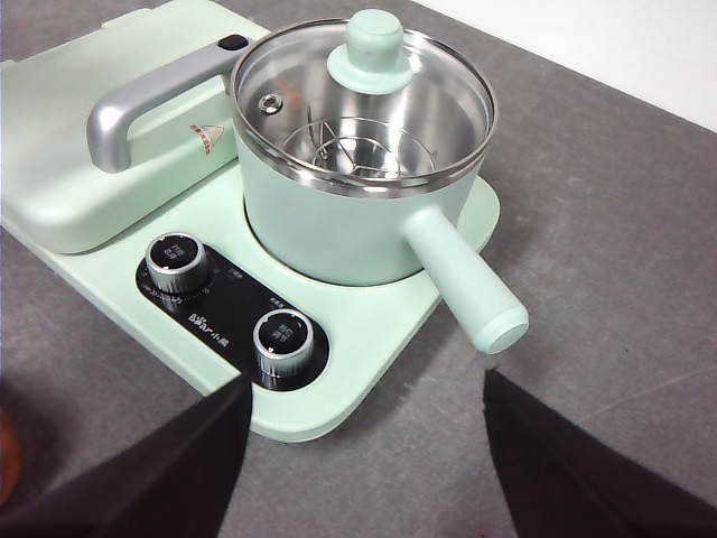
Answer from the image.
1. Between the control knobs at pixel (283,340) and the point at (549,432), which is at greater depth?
control knobs at pixel (283,340)
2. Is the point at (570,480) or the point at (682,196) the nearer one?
point at (570,480)
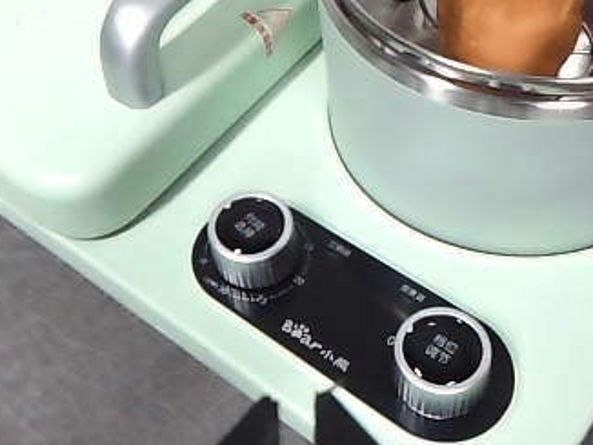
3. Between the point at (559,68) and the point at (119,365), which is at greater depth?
point at (119,365)
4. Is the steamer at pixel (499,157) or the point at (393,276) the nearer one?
steamer at pixel (499,157)
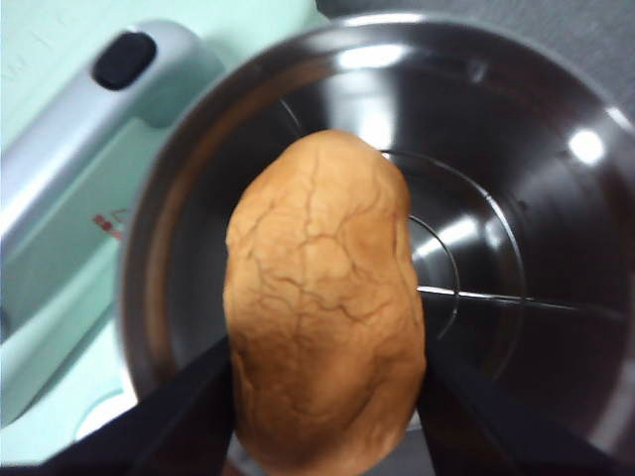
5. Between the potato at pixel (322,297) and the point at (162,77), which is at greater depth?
point at (162,77)
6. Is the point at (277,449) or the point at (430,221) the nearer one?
point at (277,449)
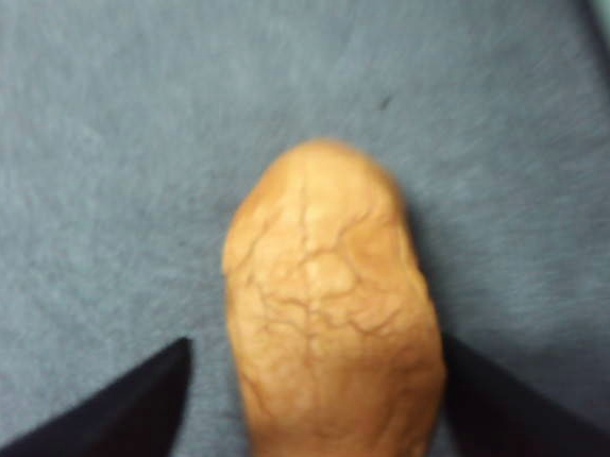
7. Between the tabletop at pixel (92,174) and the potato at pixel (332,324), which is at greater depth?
tabletop
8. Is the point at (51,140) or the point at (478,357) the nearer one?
point at (478,357)
